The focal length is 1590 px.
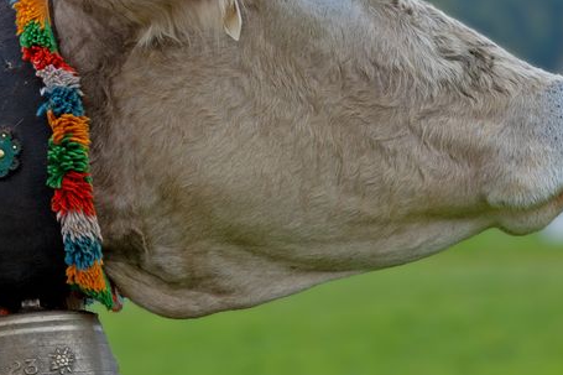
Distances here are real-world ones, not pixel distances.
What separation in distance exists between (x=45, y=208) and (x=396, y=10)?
0.76 metres

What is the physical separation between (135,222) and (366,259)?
422 mm

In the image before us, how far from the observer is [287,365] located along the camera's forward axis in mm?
28872

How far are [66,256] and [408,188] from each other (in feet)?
2.05

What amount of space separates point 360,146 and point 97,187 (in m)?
0.47

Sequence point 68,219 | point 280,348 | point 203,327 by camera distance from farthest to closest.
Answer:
point 203,327 > point 280,348 > point 68,219

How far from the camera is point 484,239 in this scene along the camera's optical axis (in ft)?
205

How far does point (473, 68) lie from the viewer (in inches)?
110

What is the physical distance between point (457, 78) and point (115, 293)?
70cm

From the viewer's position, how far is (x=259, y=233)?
2.63 metres

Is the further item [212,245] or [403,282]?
[403,282]

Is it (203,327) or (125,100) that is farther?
(203,327)

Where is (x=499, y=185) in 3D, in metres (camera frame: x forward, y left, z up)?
(2.73, -0.37, 0.00)

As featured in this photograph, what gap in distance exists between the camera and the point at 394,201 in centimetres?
271

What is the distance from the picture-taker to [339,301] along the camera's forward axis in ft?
139

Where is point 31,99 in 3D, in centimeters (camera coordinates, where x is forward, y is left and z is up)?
(241, 38, 13)

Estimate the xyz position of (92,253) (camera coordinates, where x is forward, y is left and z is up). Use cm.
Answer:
(243, 29, -10)

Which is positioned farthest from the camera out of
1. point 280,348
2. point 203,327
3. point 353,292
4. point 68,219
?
point 353,292

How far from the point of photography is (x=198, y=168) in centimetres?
257

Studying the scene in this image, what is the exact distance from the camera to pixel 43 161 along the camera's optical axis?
2.39 metres

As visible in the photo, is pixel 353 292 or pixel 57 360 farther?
pixel 353 292

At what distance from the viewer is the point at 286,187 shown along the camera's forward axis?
2633 mm

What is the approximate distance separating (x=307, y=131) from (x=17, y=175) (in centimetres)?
52
